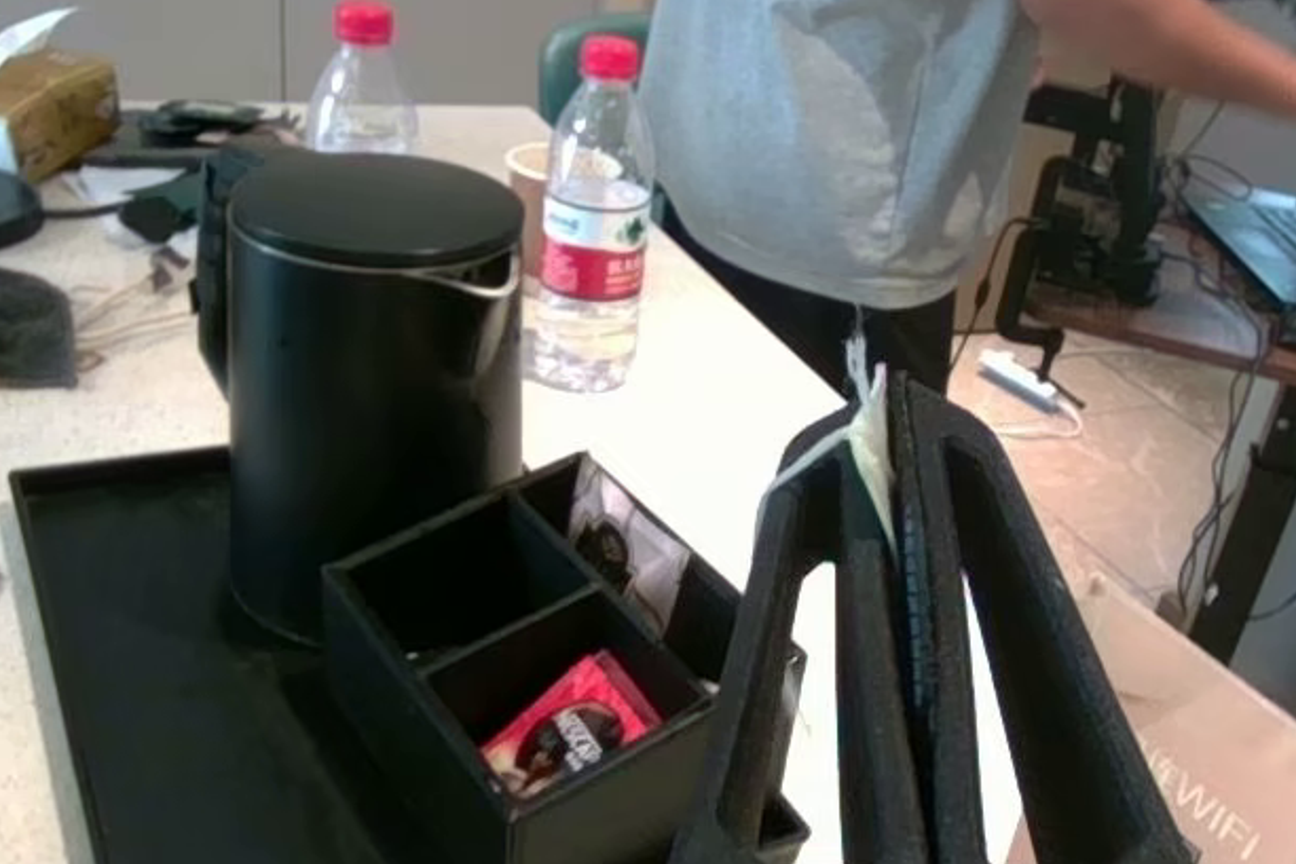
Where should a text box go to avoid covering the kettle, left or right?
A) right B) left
A)
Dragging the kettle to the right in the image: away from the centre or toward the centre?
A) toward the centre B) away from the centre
A)
